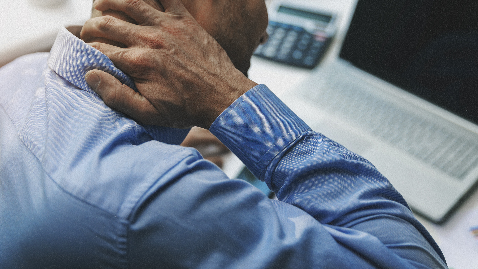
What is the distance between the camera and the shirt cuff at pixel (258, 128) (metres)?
Roughly 0.415 m.
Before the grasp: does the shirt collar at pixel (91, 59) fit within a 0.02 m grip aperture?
No.
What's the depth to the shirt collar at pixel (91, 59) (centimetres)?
Roughly 39.4 cm.
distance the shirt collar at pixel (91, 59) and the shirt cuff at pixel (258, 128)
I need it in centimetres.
Roughly 19.2 cm.
